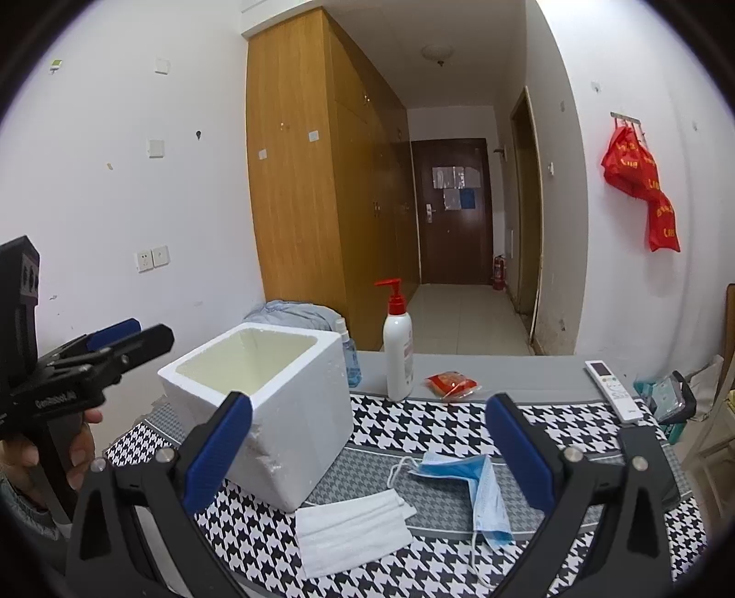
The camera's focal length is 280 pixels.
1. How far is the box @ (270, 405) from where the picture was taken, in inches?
9.1
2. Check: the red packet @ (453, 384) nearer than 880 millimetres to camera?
yes
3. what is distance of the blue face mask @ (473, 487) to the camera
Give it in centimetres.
24.3
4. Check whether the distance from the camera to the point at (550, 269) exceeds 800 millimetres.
yes
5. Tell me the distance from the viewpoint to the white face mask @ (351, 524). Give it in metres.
0.237
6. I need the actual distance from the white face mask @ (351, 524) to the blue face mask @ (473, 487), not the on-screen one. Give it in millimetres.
136
